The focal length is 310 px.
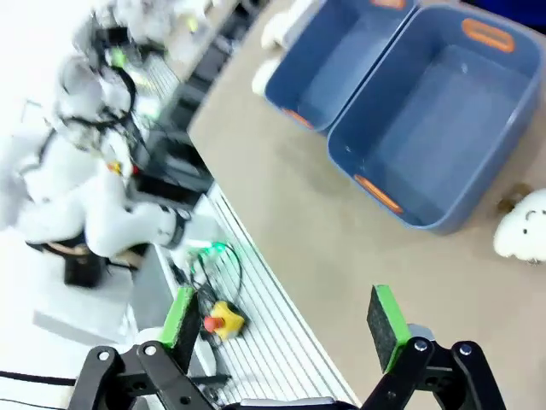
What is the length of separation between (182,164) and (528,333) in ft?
7.21

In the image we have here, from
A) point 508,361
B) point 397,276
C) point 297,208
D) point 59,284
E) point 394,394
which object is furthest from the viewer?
point 59,284

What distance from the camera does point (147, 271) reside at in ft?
3.54

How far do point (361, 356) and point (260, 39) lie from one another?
31.22 inches

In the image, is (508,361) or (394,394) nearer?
(394,394)

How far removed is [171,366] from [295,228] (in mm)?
458

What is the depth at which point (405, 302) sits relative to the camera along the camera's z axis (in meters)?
0.37

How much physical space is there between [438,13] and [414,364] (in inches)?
17.28

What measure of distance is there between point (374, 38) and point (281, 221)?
15.21 inches

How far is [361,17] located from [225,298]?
78.9 cm

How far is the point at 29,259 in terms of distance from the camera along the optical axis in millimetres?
1773

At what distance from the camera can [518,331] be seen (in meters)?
0.25

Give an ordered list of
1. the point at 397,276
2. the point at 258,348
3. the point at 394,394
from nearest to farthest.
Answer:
the point at 394,394
the point at 397,276
the point at 258,348

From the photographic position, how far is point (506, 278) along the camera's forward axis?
282 millimetres

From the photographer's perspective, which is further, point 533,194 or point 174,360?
point 533,194

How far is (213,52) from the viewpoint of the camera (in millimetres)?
1572

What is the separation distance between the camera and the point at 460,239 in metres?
0.34

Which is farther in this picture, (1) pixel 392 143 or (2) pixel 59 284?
(2) pixel 59 284

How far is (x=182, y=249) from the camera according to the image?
889mm

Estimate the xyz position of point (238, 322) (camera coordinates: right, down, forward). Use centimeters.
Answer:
(-9.0, 28.5, 75.3)

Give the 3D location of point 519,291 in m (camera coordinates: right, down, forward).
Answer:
(0.282, 0.093, 0.266)

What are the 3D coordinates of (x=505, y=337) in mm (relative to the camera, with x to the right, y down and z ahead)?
(267, 146, 262)

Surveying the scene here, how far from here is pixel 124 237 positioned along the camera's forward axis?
781mm
